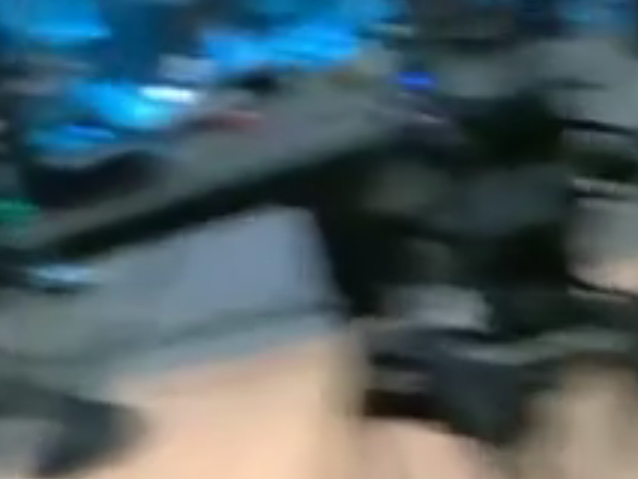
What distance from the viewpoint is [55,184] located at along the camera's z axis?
1174 mm

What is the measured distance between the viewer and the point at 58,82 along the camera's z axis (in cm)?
114.1

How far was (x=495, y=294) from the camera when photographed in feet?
1.571

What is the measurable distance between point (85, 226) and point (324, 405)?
0.721m

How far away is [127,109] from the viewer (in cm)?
114.8

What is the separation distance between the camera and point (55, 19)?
3.687 feet

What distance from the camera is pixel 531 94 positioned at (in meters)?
0.497

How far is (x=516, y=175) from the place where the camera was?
1.578 feet

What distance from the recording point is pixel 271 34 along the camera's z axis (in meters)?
1.454

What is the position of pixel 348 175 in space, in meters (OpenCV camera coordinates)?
(0.029, -0.068, 1.085)

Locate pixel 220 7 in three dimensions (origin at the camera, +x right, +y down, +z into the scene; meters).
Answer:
(-0.134, -0.301, 1.311)

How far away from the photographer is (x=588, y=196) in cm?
48.3

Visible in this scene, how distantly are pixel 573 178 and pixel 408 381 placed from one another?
0.125 meters

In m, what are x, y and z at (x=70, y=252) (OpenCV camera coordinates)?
(-0.300, 0.016, 1.148)

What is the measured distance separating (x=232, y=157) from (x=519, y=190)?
69.9cm
